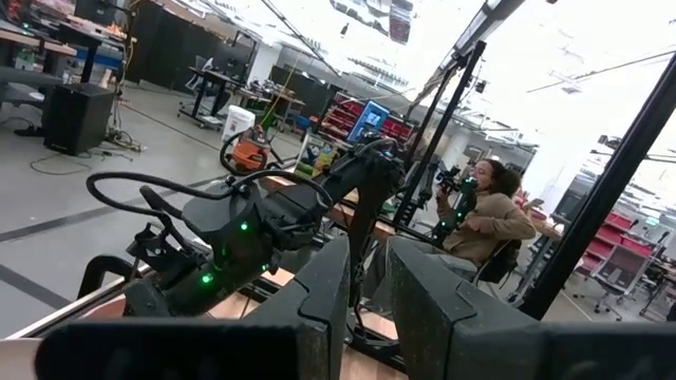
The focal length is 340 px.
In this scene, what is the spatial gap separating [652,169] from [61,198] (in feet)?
21.401

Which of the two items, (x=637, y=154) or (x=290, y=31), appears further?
(x=290, y=31)

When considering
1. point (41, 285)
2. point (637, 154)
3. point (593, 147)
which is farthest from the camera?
point (593, 147)

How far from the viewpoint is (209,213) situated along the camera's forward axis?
344mm

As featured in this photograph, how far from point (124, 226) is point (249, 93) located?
3.784 metres

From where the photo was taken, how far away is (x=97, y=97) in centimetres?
315.1

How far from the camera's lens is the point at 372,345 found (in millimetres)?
758

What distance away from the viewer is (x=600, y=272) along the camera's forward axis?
5056 millimetres

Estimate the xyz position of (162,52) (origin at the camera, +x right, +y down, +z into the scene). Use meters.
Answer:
(-2.990, -2.364, 5.698)

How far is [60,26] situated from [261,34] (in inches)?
111.11

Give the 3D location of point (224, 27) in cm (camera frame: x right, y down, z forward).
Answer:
(-190.3, -271.4, 559.0)

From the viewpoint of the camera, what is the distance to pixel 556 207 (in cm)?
455.3

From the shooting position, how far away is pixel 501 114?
501.7cm

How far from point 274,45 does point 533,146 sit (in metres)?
4.266

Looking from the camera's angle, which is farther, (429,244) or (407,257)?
(429,244)

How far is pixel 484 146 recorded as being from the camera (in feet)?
16.924

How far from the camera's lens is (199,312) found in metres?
0.376
